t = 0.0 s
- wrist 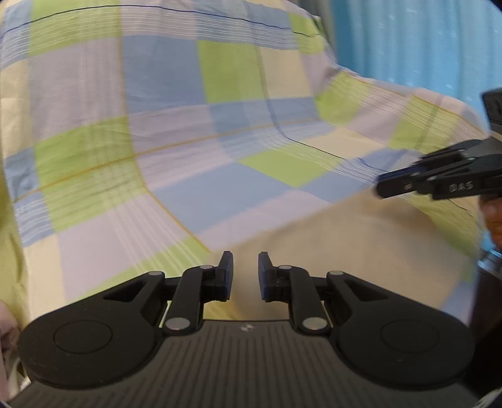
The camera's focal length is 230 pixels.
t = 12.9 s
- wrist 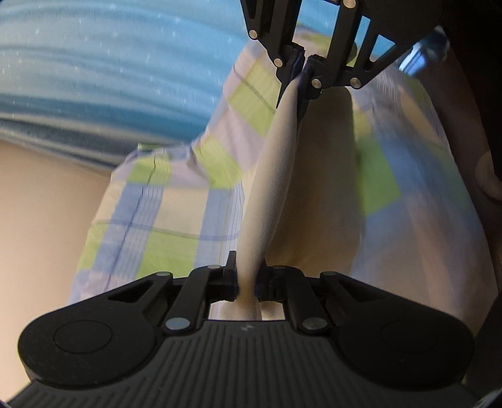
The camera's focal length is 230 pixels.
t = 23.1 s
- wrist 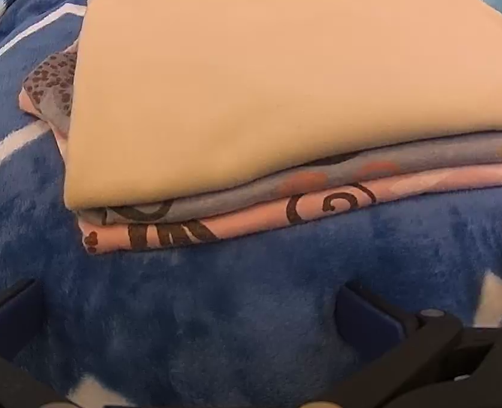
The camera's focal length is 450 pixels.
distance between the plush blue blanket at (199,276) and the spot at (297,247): 3 cm
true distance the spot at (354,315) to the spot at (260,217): 5 cm
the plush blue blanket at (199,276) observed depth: 14 cm
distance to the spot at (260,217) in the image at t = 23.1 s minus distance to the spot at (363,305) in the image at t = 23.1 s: 3 cm
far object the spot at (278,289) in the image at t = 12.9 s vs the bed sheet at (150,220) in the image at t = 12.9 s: The bed sheet at (150,220) in the image at t = 12.9 s
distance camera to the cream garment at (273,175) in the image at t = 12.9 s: 12 cm
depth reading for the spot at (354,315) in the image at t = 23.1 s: 12 cm
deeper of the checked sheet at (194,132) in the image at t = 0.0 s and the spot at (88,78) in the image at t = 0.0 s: The checked sheet at (194,132) in the image at t = 0.0 s
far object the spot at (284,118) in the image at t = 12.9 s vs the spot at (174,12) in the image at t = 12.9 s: The spot at (174,12) in the image at t = 12.9 s
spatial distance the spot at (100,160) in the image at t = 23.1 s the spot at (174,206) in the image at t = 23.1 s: 3 cm
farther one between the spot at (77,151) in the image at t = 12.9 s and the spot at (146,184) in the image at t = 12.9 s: The spot at (77,151) in the image at t = 12.9 s
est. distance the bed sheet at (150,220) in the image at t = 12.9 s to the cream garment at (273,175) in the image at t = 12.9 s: 64 cm
